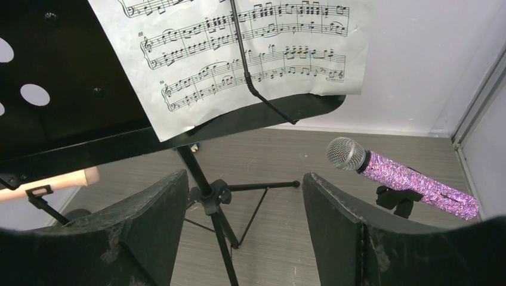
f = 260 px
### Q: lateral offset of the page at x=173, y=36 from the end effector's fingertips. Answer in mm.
left 58 mm

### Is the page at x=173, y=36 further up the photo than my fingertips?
yes

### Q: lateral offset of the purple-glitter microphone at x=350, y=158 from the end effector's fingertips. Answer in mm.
right 151 mm

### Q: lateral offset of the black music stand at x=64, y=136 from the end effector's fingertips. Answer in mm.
left 186 mm

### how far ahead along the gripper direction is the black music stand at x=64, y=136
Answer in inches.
4 in

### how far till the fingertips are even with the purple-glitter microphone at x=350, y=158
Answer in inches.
6 in

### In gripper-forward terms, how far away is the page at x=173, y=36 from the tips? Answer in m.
0.12 m

